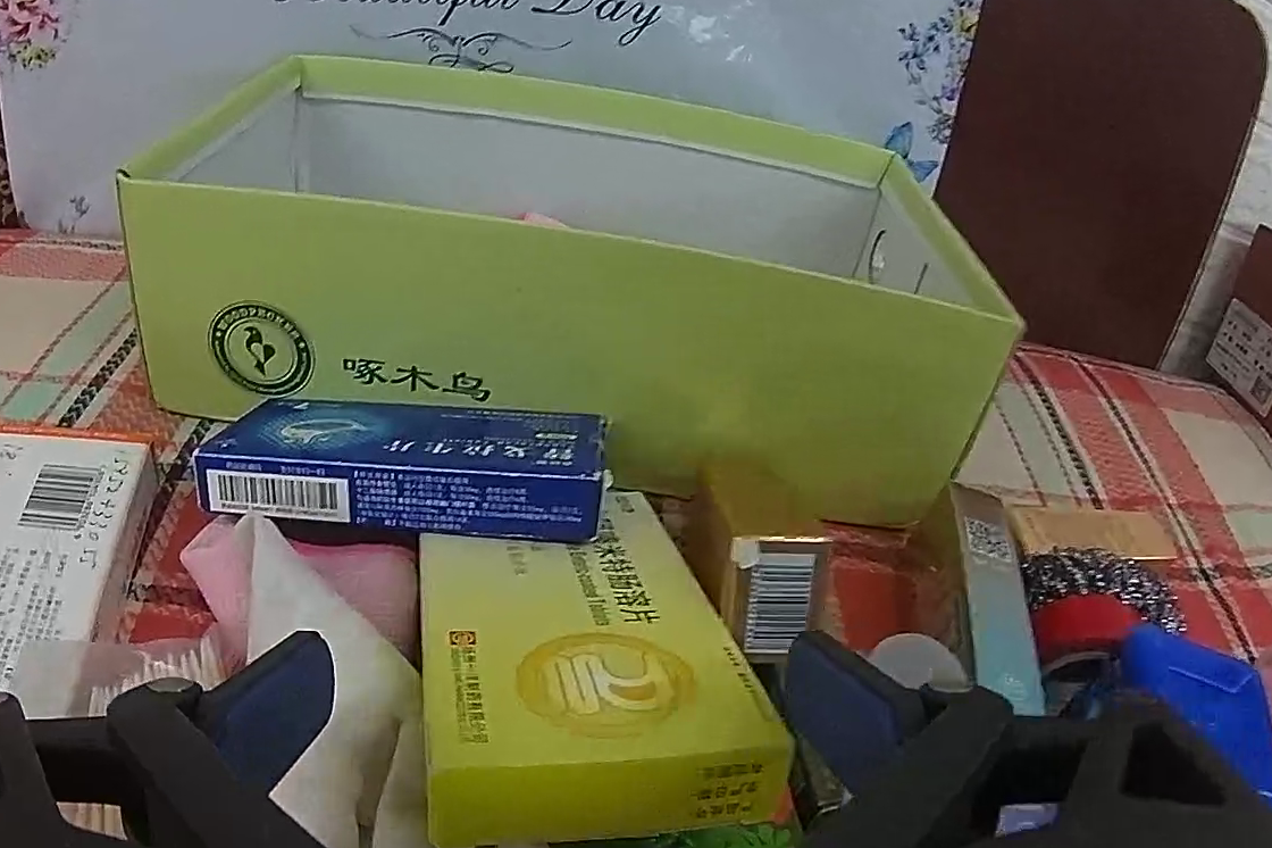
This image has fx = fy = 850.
<question>I'm trying to figure out the layout here. Is the open light-green box seen at <569, 324> on the left or the right of the white medicine box seen at <1, 574> in the photo?</question>
<answer>right</answer>
<question>If the blue medicine box seen at <403, 468> had to go to where the small gold box seen at <768, 574> is, what would the move be in the camera's left/right, up/down and forward/back directions?</question>
<answer>right: 8.5 centimeters, down: 2.2 centimeters, back: 2.8 centimeters</answer>
<question>In terms of the image's left and right, which way does the yellow-green medicine box seen at <590, 680> go to reach the white medicine box seen at <1, 574>?</question>
<answer>left</answer>
